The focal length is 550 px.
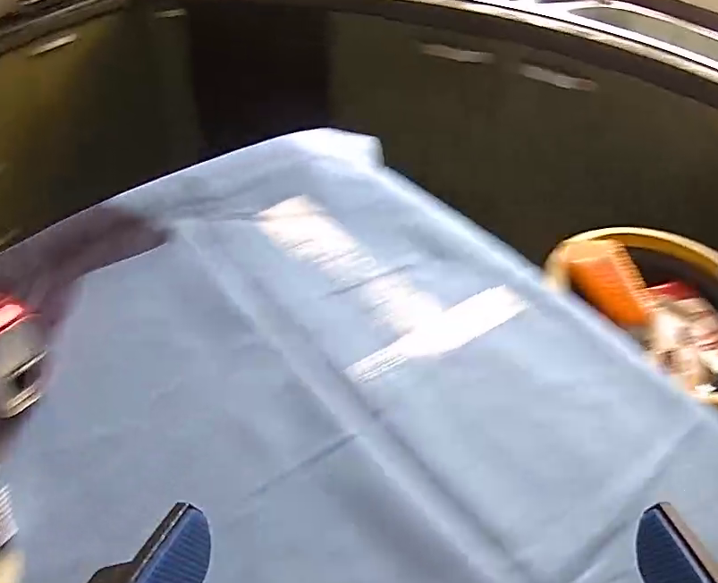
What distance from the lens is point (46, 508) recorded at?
24.7cm

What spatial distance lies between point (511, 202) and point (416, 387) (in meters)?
0.72

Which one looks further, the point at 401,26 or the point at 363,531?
the point at 401,26

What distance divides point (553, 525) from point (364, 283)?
0.20 meters

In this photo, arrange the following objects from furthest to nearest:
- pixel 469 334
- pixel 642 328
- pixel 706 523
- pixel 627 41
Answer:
1. pixel 627 41
2. pixel 642 328
3. pixel 469 334
4. pixel 706 523

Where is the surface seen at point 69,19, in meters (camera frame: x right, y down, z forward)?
(-0.895, -0.850, 1.364)

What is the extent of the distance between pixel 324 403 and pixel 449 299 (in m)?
0.12

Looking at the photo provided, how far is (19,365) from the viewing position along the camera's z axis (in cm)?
28.8

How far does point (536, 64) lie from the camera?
770 mm

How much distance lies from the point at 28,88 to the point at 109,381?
1.52 meters

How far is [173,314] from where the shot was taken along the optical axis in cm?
36.1

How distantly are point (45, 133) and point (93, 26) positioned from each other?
36.1 cm

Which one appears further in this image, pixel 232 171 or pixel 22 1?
pixel 22 1

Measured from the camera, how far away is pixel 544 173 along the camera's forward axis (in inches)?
34.02

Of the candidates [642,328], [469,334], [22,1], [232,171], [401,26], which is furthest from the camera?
[22,1]

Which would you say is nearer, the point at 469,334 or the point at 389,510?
the point at 389,510

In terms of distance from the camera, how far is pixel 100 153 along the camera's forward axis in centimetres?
166.7

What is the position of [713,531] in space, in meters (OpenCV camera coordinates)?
(0.179, 0.118, 0.216)

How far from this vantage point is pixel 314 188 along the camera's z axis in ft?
1.52

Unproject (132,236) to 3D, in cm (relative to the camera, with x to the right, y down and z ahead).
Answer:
(-18.3, -4.8, 41.9)

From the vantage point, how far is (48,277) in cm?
38.9

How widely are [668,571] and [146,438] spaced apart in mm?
270

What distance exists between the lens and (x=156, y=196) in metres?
0.45
